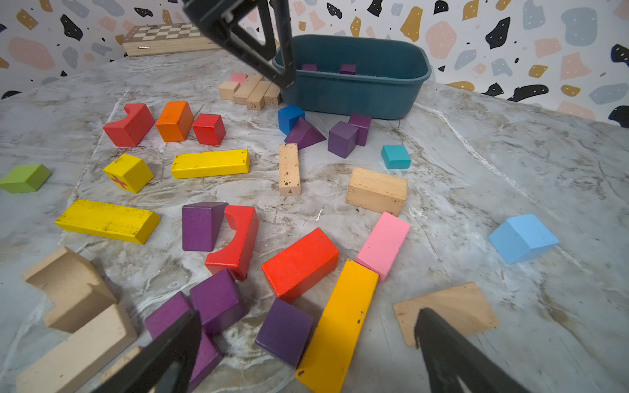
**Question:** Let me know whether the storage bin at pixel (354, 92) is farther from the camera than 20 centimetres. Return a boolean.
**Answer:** True

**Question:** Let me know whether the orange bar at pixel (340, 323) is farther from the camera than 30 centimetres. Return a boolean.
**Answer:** False

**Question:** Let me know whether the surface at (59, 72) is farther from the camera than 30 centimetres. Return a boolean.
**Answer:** True

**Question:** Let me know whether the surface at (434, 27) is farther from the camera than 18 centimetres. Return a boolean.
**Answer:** True

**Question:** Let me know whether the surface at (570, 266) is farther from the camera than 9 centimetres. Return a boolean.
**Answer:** True

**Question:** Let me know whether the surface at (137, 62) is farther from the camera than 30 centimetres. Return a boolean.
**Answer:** True

